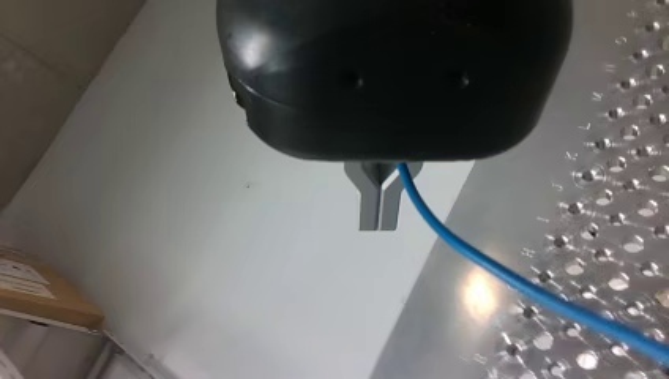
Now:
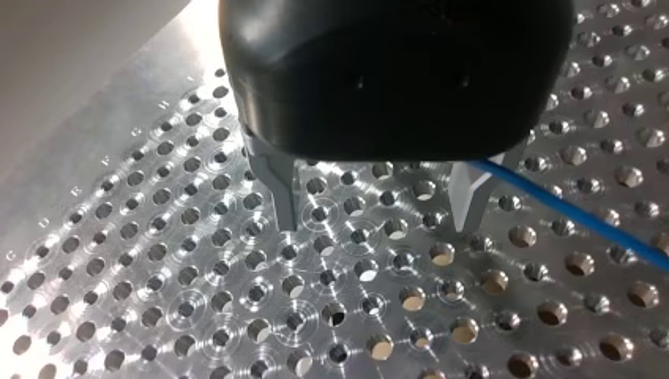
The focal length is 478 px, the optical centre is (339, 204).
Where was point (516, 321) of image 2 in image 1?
out of view
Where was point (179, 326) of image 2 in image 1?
out of view
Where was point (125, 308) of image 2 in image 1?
out of view
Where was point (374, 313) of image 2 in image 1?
out of view
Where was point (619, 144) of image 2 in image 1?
out of view
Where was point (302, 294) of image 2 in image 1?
out of view
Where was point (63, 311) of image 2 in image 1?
out of view
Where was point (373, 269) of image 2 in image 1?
out of view
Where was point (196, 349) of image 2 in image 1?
out of view
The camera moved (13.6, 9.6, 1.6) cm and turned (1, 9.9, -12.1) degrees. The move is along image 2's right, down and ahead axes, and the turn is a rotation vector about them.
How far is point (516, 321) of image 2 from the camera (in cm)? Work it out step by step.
Match in image 1: out of view, so can't triangulate
Depth by eye ≈ 15.8 cm
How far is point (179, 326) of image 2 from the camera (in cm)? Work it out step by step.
Match in image 1: out of view, so can't triangulate
Depth by eye ≈ 18.3 cm
